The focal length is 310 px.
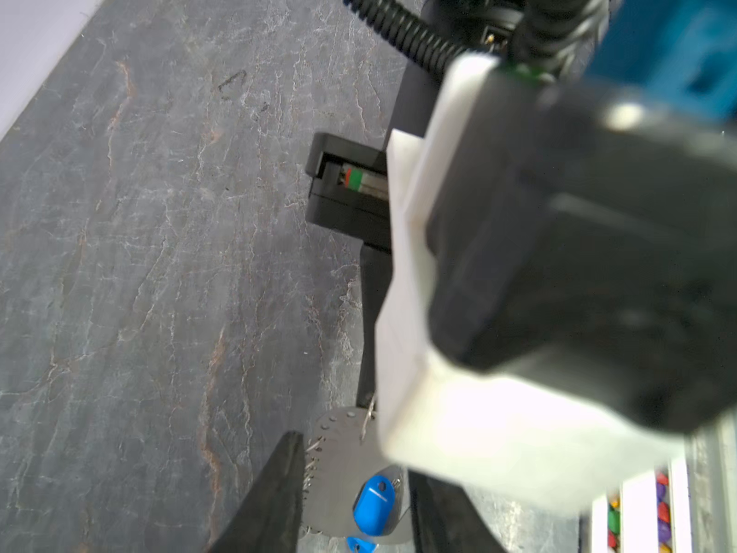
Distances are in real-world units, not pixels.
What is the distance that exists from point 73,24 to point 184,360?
1.826 ft

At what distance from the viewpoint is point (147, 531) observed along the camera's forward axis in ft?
0.756

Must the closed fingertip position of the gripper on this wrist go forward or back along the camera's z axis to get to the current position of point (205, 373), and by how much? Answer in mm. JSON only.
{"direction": "forward", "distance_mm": 171}

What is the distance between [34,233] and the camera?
32.7 centimetres

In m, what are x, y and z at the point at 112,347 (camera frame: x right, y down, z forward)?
(-0.242, 0.063, 0.279)

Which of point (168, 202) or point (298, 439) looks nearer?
point (298, 439)

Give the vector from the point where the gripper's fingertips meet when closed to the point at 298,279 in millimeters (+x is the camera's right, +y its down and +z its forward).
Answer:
(-60, -47, 195)

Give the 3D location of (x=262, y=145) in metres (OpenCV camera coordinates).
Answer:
(-0.120, -0.138, 0.344)

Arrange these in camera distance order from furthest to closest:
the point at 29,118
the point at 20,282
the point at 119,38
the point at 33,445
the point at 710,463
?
the point at 119,38
the point at 29,118
the point at 20,282
the point at 33,445
the point at 710,463

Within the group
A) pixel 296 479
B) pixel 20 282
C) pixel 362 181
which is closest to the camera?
pixel 296 479

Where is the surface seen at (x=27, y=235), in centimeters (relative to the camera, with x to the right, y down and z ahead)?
(-38.7, -4.3, 32.7)

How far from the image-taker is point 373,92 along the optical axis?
0.358 metres

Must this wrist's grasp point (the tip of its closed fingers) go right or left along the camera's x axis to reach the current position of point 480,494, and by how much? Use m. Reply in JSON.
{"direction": "right", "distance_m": 0.086}

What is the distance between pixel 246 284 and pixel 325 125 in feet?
0.617

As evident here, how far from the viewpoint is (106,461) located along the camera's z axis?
0.812 feet

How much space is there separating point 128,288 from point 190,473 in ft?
0.582

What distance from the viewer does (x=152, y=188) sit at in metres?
0.336

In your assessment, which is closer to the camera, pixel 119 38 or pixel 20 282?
pixel 20 282

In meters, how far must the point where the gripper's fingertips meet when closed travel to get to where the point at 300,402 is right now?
0.174

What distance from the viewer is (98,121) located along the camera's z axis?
0.377 m

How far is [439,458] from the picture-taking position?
40mm

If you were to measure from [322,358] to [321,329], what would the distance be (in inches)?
0.93

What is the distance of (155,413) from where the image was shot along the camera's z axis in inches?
10.14

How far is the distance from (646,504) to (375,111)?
0.386m

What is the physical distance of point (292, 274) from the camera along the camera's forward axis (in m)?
0.291

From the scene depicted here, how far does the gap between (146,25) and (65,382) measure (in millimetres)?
468

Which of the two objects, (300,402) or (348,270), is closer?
(300,402)
